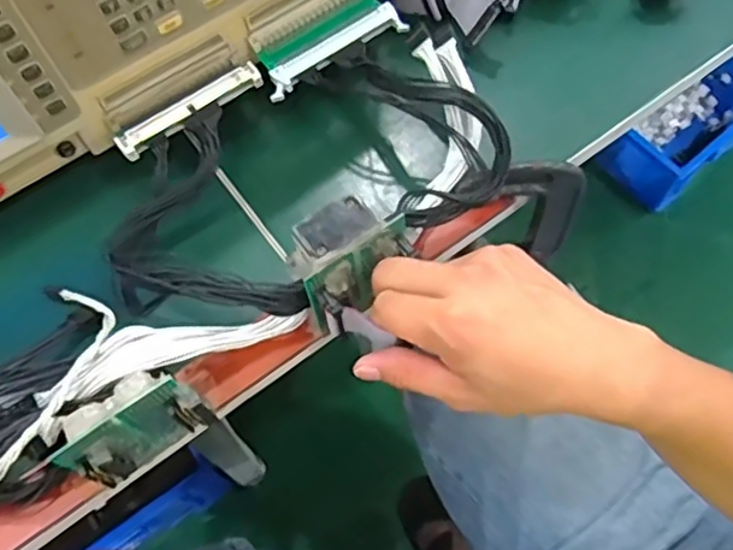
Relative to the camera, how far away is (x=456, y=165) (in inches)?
17.79

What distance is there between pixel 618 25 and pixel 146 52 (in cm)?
34.9

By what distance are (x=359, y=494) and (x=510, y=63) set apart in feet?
2.52

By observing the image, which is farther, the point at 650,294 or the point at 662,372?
the point at 650,294

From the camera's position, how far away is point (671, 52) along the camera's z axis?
0.53 meters

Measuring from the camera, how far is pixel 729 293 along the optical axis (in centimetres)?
123.7

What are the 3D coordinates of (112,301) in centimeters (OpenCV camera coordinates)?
(-15.4, 1.5, 43.0)

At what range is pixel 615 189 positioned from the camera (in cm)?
126.6

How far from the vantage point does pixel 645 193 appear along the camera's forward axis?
4.110ft

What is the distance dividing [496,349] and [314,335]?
0.425ft

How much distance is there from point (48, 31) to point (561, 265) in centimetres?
98.7

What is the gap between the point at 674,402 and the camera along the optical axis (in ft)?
1.10

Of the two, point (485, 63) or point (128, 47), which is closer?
point (128, 47)

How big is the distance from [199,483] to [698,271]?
942 mm

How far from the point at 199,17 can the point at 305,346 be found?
215 mm

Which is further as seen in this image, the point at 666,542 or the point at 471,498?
the point at 471,498

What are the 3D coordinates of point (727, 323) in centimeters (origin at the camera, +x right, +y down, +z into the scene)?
(65.2, 8.6, 122.2)

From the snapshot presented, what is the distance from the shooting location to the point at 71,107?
16.59 inches

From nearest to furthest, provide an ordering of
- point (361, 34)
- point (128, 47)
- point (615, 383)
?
point (615, 383)
point (128, 47)
point (361, 34)

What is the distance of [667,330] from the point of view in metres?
1.23

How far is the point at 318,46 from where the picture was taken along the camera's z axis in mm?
475

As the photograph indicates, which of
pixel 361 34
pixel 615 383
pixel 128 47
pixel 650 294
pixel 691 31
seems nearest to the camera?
pixel 615 383

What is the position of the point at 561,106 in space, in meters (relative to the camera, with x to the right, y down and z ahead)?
(0.147, -0.127, 0.507)
